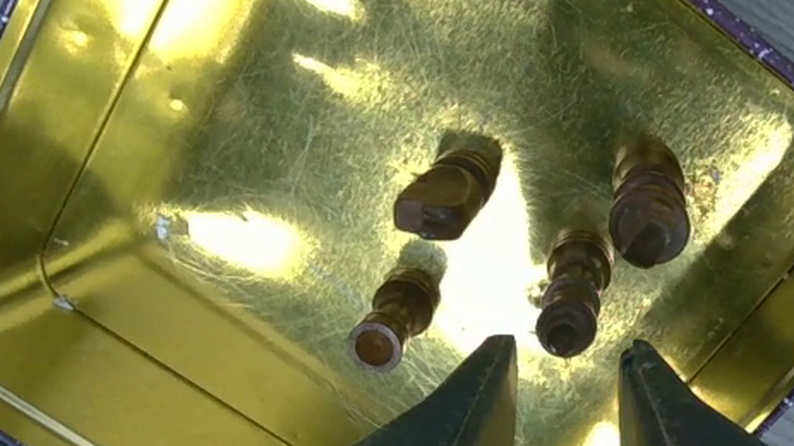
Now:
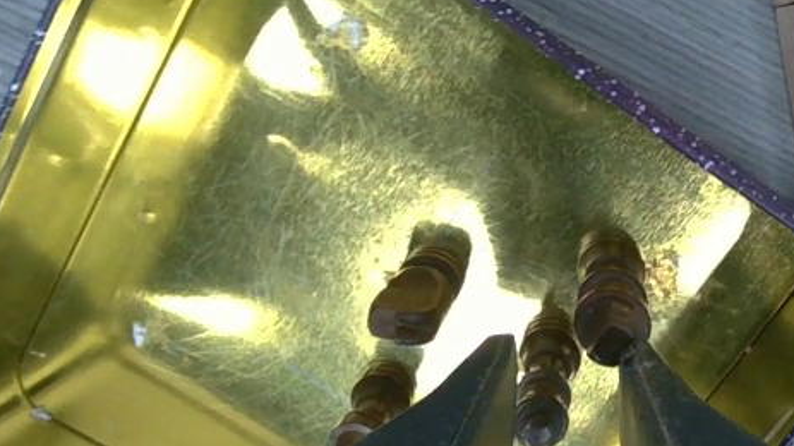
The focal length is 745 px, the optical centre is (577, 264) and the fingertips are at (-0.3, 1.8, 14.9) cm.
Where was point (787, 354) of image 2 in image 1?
out of view
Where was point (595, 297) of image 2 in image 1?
[633, 197]
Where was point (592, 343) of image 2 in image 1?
[628, 242]
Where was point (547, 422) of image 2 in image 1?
[574, 327]
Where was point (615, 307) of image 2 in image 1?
[654, 206]
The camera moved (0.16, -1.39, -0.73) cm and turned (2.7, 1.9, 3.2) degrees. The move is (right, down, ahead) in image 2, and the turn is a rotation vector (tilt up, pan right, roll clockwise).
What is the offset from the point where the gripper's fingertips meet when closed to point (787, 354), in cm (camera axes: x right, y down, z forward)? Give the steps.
In image 1: out of view, so can't triangulate
Estimated depth ≈ 18.1 cm
Right of the camera = (x - centre x) * depth / focal length = (787 - 577) * 18.1 / 745 = 5.1 cm
Down from the camera = (y - centre y) * depth / focal length = (354 - 264) * 18.1 / 745 = 2.2 cm
Offset = (right, down, depth) - fingertips = (5.1, 2.2, 18.1) - (-0.3, 1.8, 14.9) = (5.4, 0.4, 3.2) cm
Between the fingers? no
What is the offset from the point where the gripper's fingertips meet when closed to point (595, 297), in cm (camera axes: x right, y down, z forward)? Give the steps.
In image 1: (633, 197)
Lens distortion: small
Corrected for the turn = (633, 197) rotated by (-2.7, -1.9, -3.2) degrees = (605, 230)
Parallax in y = 230 - 297 = -67 px
Pixels from centre = 230 - 264 = -34 px
Depth = (focal length * move down - pixels from centre * move ahead) / parallax = (745 * (-1.39) - (-34) * (-0.73)) / (-67) = (-1035.55 - 24.82) / (-67) = -1060.37 / (-67) = 15.8 cm
Right of the camera = (x - centre x) * depth / focal length = (595 - 577) * 15.8 / 745 = 0.4 cm
Down from the camera = (y - centre y) * depth / focal length = (297 - 264) * 15.8 / 745 = 0.7 cm
Offset = (right, down, depth) - fingertips = (0.4, 0.7, 15.8) - (-0.3, 1.8, 14.9) = (0.7, -1.1, 0.9) cm
Between the fingers? maybe
